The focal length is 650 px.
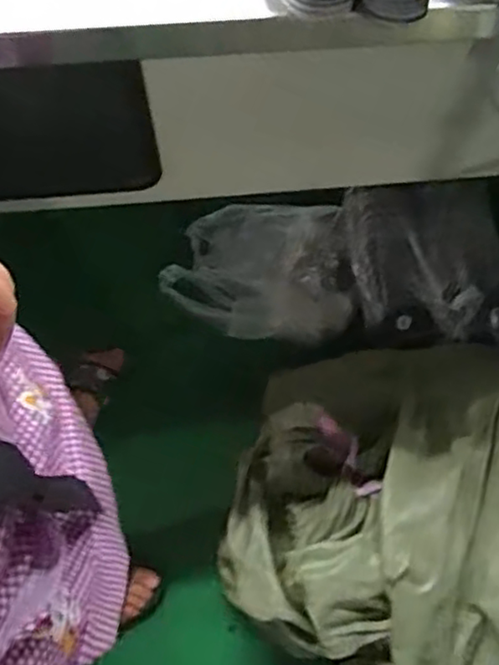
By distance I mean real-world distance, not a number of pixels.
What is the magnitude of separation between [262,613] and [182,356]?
0.447 metres

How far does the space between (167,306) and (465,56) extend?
0.647m

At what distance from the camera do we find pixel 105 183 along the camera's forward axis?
0.981m

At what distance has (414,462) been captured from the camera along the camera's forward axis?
900mm

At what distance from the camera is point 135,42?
524 mm

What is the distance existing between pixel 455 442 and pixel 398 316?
0.883 feet

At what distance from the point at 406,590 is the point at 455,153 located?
2.024ft

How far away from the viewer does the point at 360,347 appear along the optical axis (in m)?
1.114

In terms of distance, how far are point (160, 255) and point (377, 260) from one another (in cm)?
40.5

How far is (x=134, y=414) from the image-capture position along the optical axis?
1133mm

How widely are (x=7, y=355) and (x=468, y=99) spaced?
27.41 inches

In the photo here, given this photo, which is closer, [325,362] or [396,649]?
[396,649]

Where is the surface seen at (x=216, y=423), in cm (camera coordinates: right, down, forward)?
(-5.5, 14.8, 111.5)

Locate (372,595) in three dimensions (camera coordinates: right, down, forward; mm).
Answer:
(153, 319, 833)

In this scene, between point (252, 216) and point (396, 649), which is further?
point (252, 216)

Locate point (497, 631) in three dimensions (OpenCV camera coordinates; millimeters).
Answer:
(318, 376, 863)

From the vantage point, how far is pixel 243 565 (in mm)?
898

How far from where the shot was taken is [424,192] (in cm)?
114.7

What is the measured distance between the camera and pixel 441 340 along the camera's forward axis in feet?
3.562

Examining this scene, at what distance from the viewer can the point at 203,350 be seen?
1157 mm
